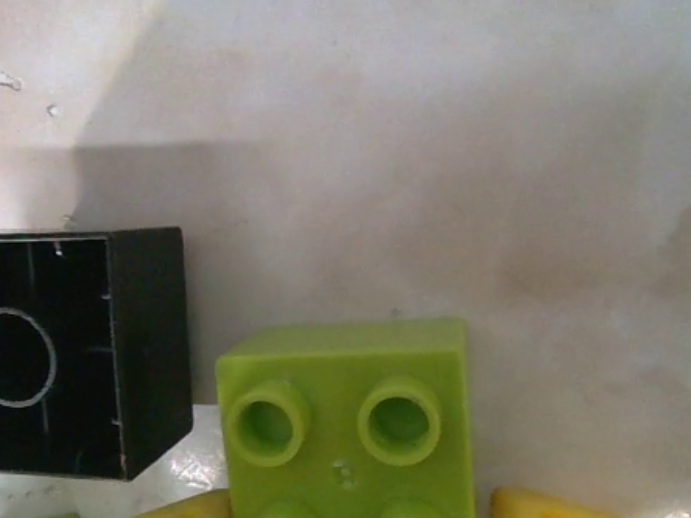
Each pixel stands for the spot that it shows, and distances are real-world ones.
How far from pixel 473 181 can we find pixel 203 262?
4.3 centimetres

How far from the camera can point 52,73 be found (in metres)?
0.10

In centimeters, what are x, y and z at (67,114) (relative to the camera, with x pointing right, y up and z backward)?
(-4.4, 2.3, -9.9)

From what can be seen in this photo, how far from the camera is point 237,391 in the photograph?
78 millimetres

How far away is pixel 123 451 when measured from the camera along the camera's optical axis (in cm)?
7.6

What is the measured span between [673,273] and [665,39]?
0.103ft

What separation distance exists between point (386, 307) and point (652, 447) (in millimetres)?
44

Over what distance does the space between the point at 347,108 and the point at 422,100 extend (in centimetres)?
1.1

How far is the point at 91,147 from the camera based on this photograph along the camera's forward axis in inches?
3.90

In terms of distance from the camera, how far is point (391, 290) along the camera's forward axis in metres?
0.09

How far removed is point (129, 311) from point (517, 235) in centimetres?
5.4

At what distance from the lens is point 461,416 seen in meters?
0.07

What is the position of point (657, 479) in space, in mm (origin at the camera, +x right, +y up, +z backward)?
(45, -32, -86)

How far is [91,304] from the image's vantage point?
0.08 meters

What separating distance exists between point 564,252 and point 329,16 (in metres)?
0.05

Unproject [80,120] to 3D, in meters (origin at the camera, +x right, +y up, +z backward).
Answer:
(-0.042, 0.022, -0.099)

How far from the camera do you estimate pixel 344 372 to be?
0.08m

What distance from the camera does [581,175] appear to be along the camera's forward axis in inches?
3.33
